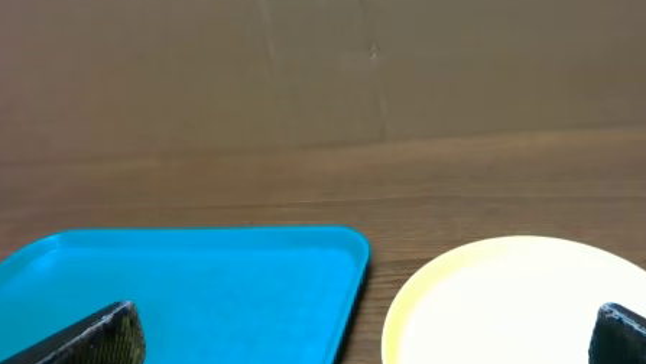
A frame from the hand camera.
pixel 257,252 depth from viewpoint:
47.4 centimetres
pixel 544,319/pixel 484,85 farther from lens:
pixel 484,85
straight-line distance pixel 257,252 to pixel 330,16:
31.9 centimetres
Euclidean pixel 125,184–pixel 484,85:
53.3 centimetres
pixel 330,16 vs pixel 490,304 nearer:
pixel 490,304
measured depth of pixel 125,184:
72.2 centimetres
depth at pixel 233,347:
36.6 centimetres
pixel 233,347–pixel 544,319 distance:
22.5 centimetres
